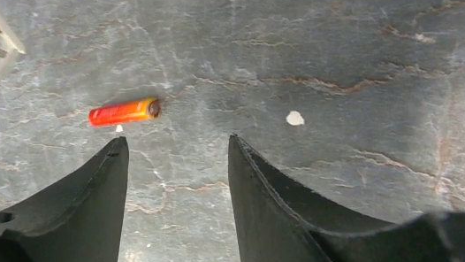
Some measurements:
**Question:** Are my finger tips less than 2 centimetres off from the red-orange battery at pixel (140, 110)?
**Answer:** No.

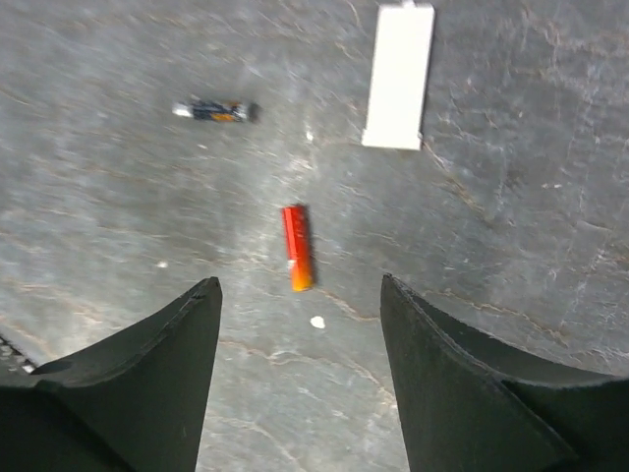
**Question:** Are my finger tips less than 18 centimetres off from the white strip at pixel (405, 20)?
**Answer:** Yes.

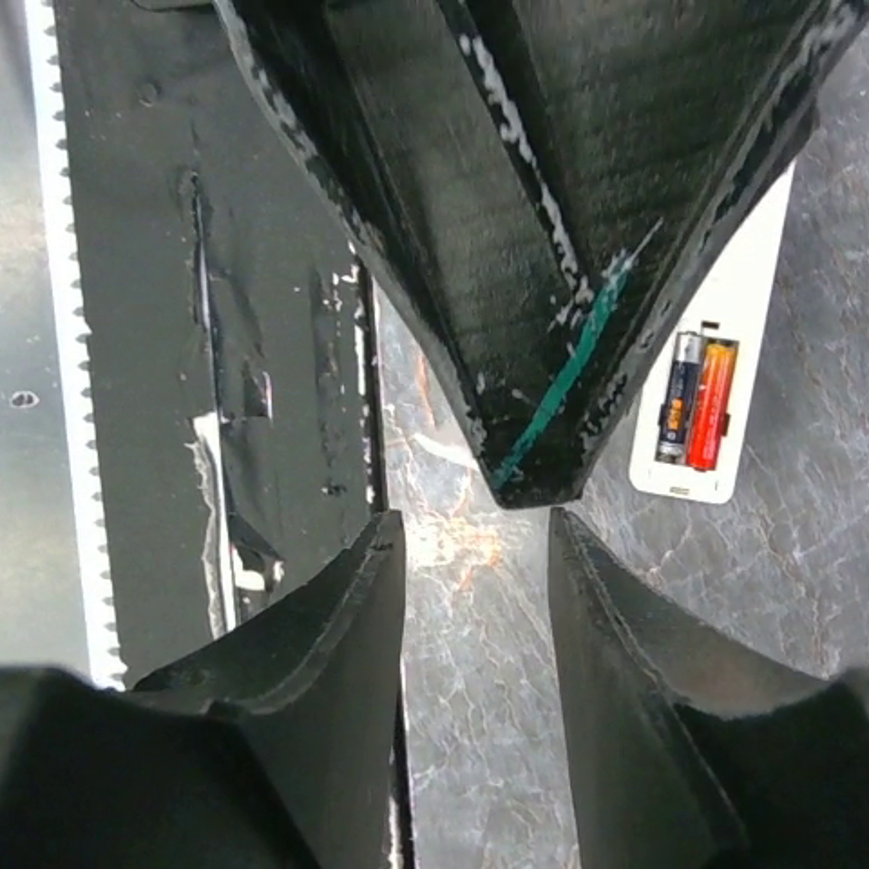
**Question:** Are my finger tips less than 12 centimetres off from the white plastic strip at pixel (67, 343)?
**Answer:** No.

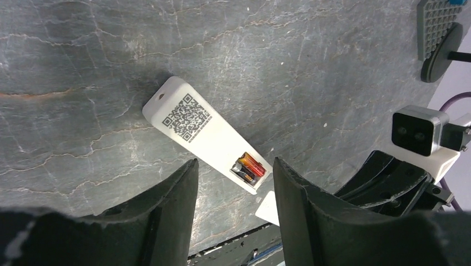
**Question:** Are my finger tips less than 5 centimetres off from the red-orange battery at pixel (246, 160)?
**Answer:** No.

